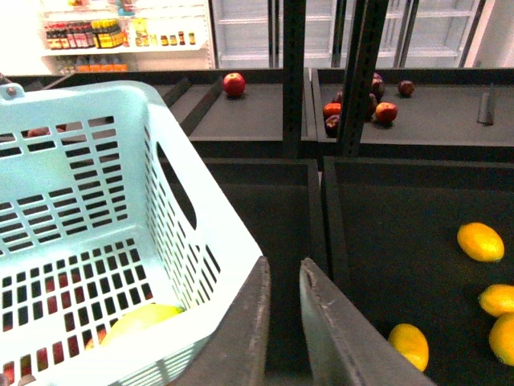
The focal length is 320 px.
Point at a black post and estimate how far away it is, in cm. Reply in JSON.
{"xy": [295, 27], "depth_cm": 68.0}
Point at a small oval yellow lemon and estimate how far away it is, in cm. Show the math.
Pixel: (502, 331)
Edges: (501, 315), (501, 361)
Size in pixels = 361 - 315 = 46 px
True size ≈ 6.6 cm
Depth = focal length × true size / size in pixels = 320 × 6.6 / 46 = 45.9 cm
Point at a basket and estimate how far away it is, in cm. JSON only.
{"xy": [100, 241], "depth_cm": 39.7}
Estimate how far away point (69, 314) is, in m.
0.349
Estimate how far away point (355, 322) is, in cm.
7.1
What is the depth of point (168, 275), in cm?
36.6
